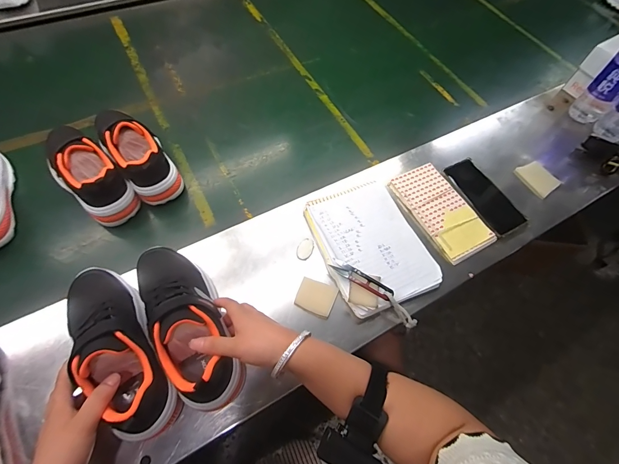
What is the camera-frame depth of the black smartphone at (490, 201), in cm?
60.2
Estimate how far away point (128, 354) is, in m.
0.351
